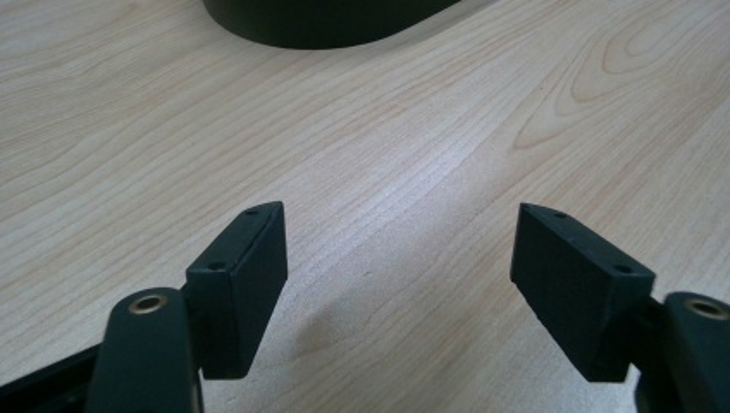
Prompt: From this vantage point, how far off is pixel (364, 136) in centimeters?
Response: 16.2 cm

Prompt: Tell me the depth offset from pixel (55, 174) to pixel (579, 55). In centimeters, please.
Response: 4.2 cm

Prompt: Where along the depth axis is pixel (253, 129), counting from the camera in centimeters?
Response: 16.4 cm

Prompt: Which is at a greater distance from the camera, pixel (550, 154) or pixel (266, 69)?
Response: pixel (266, 69)

